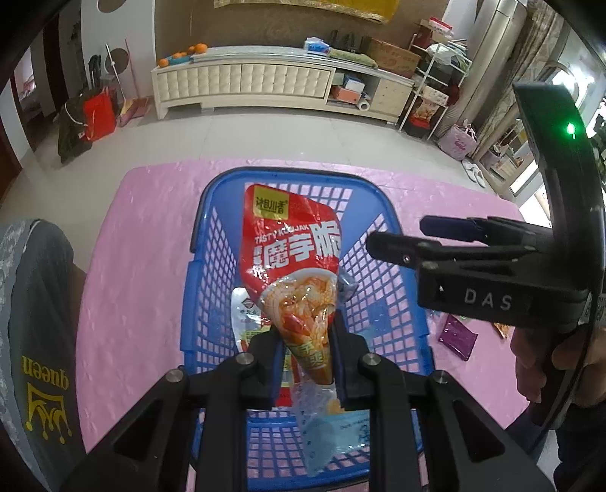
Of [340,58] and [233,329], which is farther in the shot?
[340,58]

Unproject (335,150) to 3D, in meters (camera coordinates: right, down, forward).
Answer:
(0.158, -0.556, 1.163)

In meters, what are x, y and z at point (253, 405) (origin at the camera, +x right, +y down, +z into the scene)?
(-0.018, 0.051, 0.064)

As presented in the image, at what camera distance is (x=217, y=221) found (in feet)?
0.630

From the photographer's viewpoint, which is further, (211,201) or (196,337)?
(211,201)

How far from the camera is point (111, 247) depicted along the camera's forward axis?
0.846 ft

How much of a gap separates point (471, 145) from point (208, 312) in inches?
79.23

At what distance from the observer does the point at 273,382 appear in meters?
0.072

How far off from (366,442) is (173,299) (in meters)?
0.254

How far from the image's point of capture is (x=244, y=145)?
106.6cm

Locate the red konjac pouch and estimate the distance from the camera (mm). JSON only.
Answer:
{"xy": [294, 265], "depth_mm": 107}

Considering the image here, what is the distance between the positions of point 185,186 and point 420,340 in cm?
38.4

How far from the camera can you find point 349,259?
263 mm

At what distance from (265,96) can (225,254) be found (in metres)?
1.377

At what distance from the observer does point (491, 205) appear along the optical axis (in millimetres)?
500

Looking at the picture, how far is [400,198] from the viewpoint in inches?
16.22

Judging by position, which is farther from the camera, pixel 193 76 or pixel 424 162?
pixel 424 162

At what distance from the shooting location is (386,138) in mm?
1356

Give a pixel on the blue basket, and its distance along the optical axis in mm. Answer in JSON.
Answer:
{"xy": [205, 242], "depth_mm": 161}
